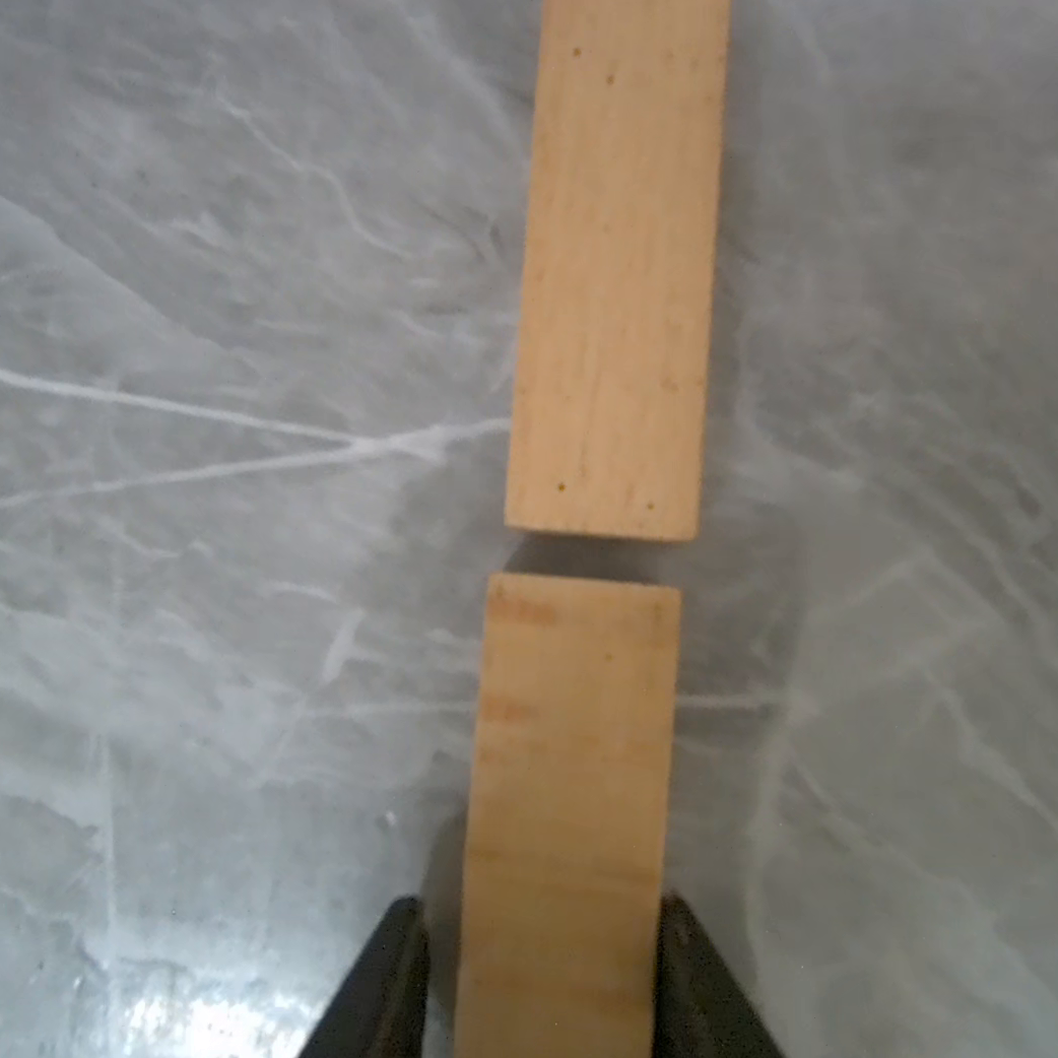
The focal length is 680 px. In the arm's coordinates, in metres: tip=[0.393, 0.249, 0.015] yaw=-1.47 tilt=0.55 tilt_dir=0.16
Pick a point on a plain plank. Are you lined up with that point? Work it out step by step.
Plain plank: at (564, 785)
Where the gripper would land: (534, 937)
Gap right in the picture: about 0.003 m
Gap up in the picture: about 0.023 m
Picture right, in the arm's axes = (cos(yaw), sin(yaw)) = (cos(-1.47), sin(-1.47)) = (0.101, -0.995)
Picture up, in the arm's axes = (-sin(yaw), cos(yaw)) = (0.995, 0.101)
Move = gap right * picture right + gap up * picture up = 0.003 * (0.101, -0.995) + 0.023 * (0.995, 0.101) = (0.023, -0.001) m
Goal = tip + move = (0.393, 0.249) + (0.023, -0.001) = (0.416, 0.248) m
Length of the move = sqrt(0.023^2 + (-0.001)^2) = 0.023 m
Lined up (within 0.02 m)? 0.023 >= 0.02, so no
